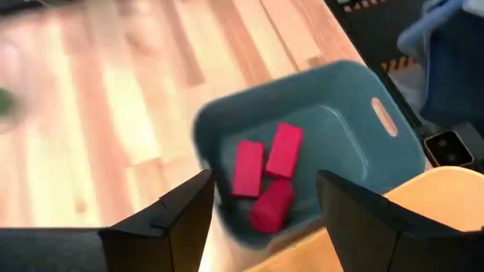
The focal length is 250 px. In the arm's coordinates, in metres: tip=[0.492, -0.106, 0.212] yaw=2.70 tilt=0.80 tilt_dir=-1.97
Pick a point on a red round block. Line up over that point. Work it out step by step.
Red round block: at (271, 206)
Going straight down, the gripper lands at: (260, 225)
Offset right in the picture: about 0.011 m
Offset up in the picture: about 0.017 m
Picture right, in the arm's axes = (cos(yaw), sin(yaw)) = (cos(2.70), sin(2.70)) = (-0.904, 0.427)
Picture up, in the arm's axes = (-sin(yaw), cos(yaw)) = (-0.427, -0.904)
Move = offset right * picture right + offset up * picture up = 0.011 * (-0.904, 0.427) + 0.017 * (-0.427, -0.904) = (-0.017, -0.011) m
Target = tip + move = (0.492, -0.106) + (-0.017, -0.011) = (0.475, -0.117) m
Length of the move = sqrt((-0.017)^2 + (-0.011)^2) = 0.02025 m
Lined up to begin with (within 0.02 m)? 0.02025 >= 0.02, so no
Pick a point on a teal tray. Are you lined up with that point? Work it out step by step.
Teal tray: at (318, 100)
Going straight down, the gripper lands at: (260, 225)
Offset right in the picture: about 0.082 m
Offset up in the picture: about 0.161 m
Picture right, in the arm's axes = (cos(yaw), sin(yaw)) = (cos(2.70), sin(2.70)) = (-0.904, 0.427)
Picture up, in the arm's axes = (-sin(yaw), cos(yaw)) = (-0.427, -0.904)
Move = offset right * picture right + offset up * picture up = 0.082 * (-0.904, 0.427) + 0.161 * (-0.427, -0.904) = (-0.143, -0.111) m
Target = tip + move = (0.492, -0.106) + (-0.143, -0.111) = (0.349, -0.217) m
Length of the move = sqrt((-0.143)^2 + (-0.111)^2) = 0.181 m
Lined up (within 0.02 m)? 0.181 >= 0.02, so no
